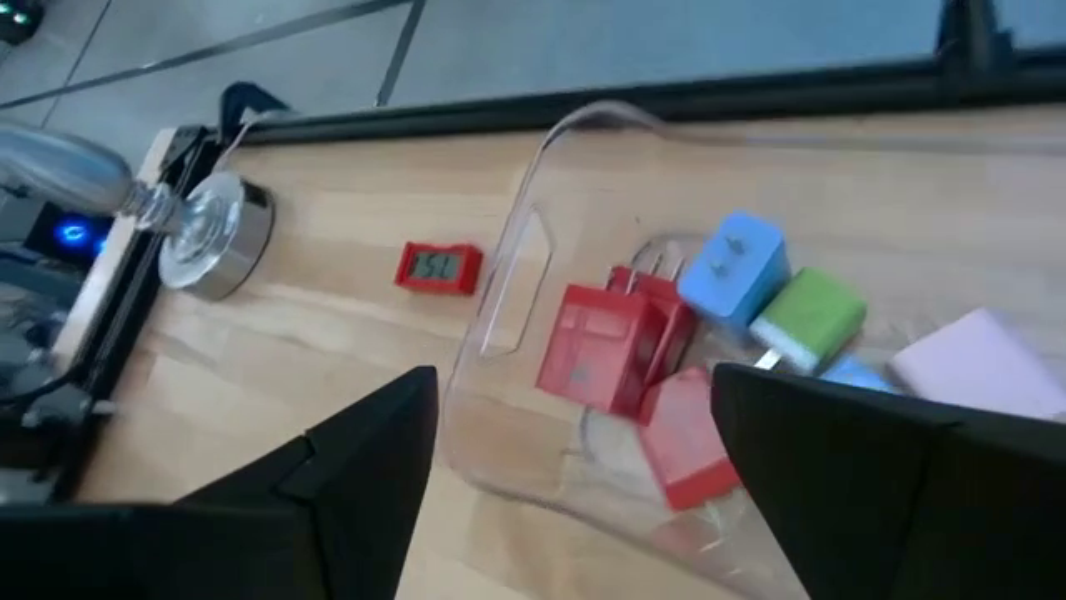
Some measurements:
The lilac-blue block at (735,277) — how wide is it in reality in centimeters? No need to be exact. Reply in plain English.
The lilac-blue block at (735,277) is roughly 4 cm across.
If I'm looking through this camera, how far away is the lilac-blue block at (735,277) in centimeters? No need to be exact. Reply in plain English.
The estimated depth of the lilac-blue block at (735,277) from the camera is 23 cm.
